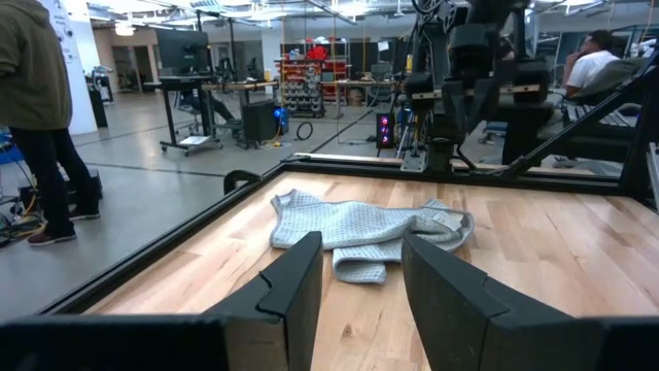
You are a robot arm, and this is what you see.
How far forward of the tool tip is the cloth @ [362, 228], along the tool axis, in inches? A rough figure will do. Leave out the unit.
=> 13
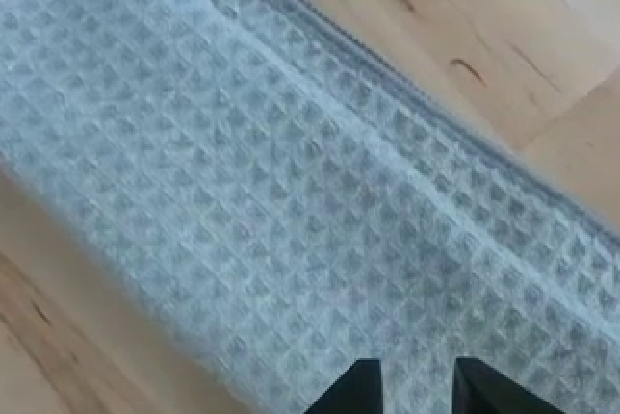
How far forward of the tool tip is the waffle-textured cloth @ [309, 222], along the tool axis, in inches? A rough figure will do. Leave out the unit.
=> 3
